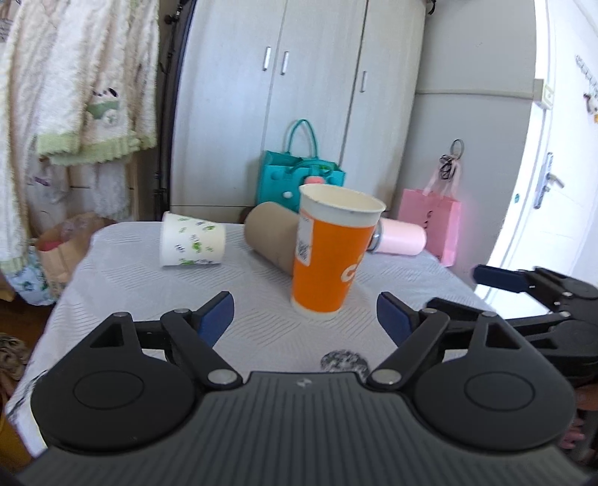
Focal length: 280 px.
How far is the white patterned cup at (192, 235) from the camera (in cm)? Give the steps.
True size: about 5.9 cm
Edges: (192, 217), (192, 265)
Apparent size = 265 - 217 = 48 px
Depth = focal length * true size / apparent size = 280 * 5.9 / 48 = 34.4 cm
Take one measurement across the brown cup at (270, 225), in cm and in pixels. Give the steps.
True size: about 8.3 cm
Edges: (267, 260), (273, 202)
Apparent size = sqrt((273 - 267)^2 + (260 - 202)^2) = 58 px
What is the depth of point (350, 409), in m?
0.05
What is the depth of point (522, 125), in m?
0.66
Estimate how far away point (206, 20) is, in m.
0.74
